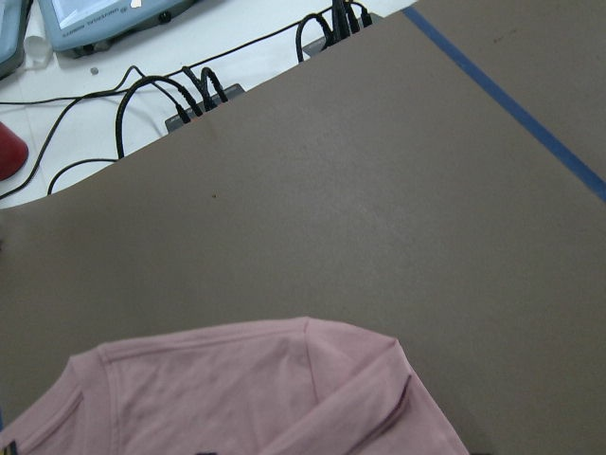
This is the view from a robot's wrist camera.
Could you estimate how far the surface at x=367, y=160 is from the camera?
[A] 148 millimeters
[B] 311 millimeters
B
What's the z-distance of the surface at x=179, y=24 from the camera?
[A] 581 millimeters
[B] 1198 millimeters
A
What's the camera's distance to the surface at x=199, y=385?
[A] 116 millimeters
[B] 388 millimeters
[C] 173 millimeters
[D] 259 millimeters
D
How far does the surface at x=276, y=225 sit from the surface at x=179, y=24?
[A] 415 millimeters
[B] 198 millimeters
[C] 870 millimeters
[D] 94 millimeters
A
